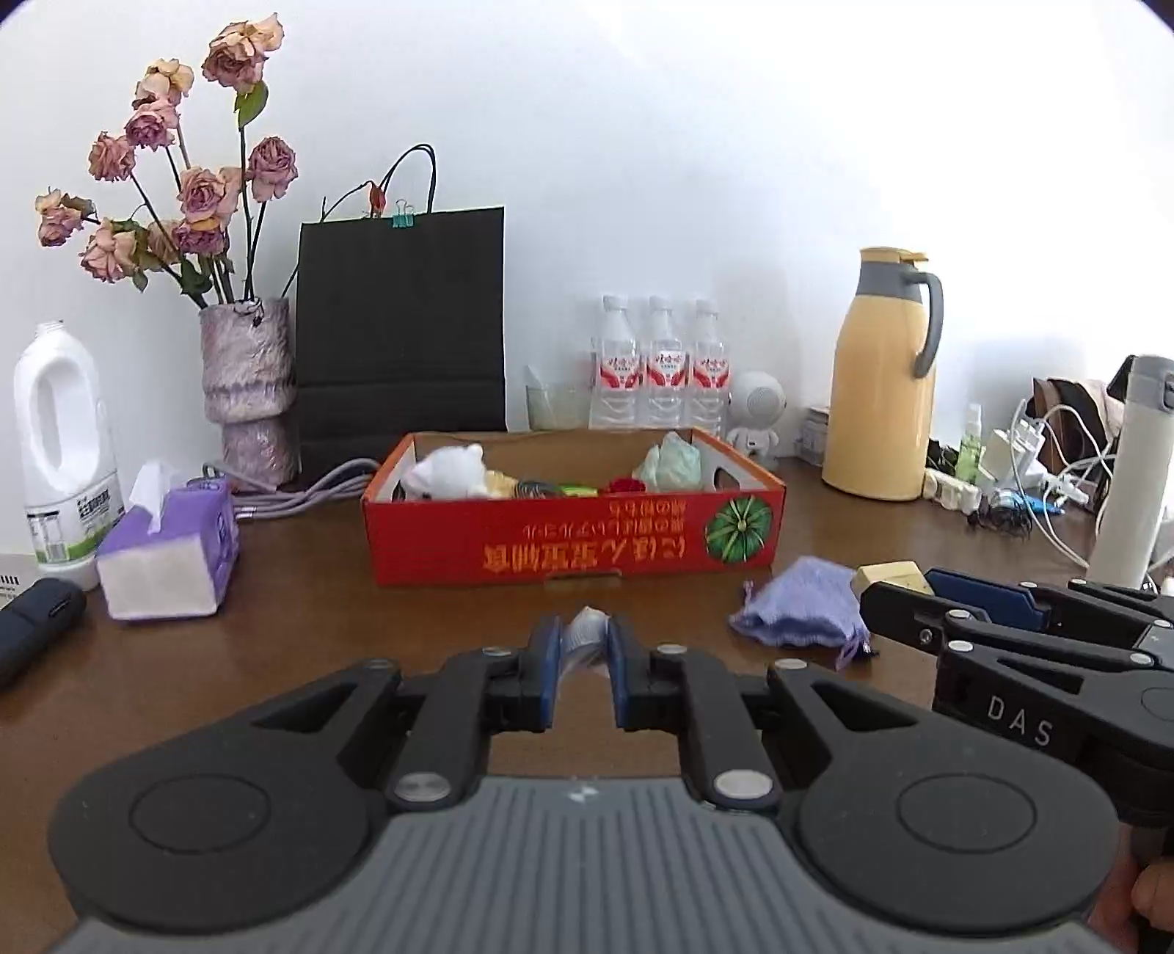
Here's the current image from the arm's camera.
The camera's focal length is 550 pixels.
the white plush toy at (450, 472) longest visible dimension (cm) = 5.8
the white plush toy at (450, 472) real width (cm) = 3.8
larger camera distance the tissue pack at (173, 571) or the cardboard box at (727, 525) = cardboard box
